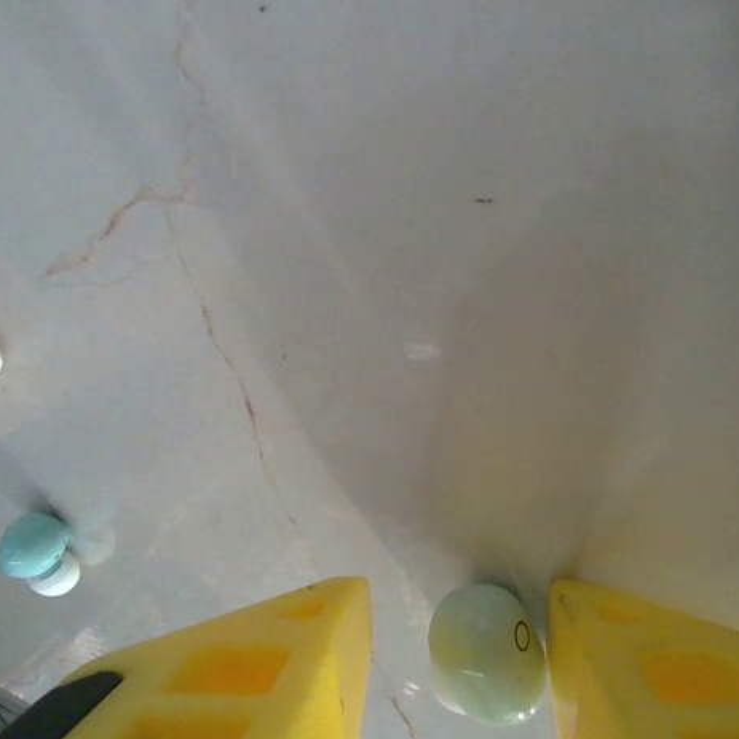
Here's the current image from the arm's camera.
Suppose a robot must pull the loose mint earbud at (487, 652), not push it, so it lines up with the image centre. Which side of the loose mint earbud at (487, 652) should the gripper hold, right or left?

Left

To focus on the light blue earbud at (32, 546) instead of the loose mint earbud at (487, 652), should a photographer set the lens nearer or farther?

Farther

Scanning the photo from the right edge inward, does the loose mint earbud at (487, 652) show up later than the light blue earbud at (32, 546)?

No

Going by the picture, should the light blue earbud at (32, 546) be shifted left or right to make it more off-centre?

Left

